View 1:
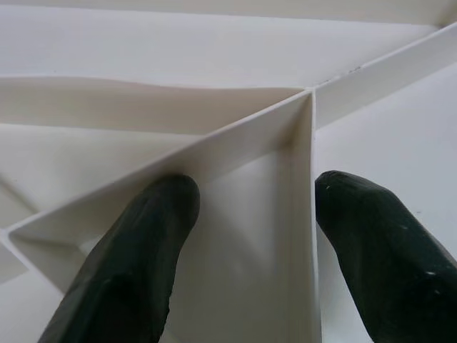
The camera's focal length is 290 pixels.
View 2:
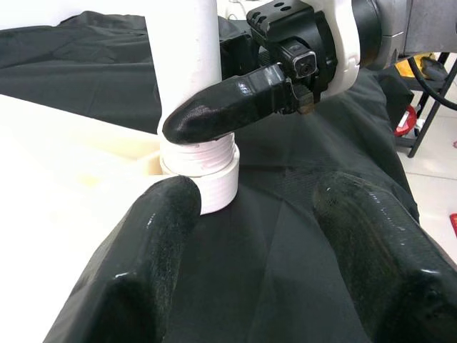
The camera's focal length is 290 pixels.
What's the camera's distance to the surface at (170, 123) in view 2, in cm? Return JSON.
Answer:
{"result_cm": 16.0}
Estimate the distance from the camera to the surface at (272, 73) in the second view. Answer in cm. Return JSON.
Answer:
{"result_cm": 15.1}
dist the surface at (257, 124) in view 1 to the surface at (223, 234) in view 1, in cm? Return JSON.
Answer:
{"result_cm": 4.6}
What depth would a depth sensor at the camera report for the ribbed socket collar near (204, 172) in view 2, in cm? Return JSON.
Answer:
{"result_cm": 19.1}
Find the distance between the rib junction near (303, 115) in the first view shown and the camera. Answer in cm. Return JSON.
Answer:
{"result_cm": 10.4}
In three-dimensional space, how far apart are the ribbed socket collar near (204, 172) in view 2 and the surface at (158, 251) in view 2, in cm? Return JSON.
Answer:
{"result_cm": 12.8}
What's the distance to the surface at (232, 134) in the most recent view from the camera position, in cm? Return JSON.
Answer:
{"result_cm": 19.6}
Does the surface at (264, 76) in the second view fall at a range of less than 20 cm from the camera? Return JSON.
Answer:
{"result": true}
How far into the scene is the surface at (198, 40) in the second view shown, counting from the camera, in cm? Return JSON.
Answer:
{"result_cm": 14.5}
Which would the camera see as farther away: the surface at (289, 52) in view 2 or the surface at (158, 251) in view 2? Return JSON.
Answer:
{"result": "surface at (289, 52) in view 2"}
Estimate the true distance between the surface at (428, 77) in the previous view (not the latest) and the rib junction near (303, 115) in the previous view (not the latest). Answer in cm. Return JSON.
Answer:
{"result_cm": 8.7}
